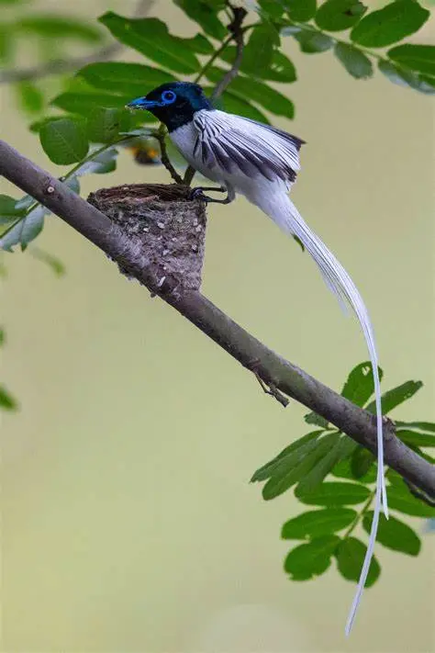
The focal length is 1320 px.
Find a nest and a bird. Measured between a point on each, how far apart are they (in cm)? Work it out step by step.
Nest: pixel (160, 226), depth ≈ 89.8 cm
Bird: pixel (264, 187), depth ≈ 84.2 cm
Offset across the image ≈ 7.2 cm
Depth offset = 89.8 − 84.2 = 5.6 cm
Straight-line distance = √(offset across the image² + depth offset²) = √(7.2² + 5.6²) = 9.1 cm
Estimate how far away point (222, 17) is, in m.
0.980
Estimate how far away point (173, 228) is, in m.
0.905
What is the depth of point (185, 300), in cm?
77.6
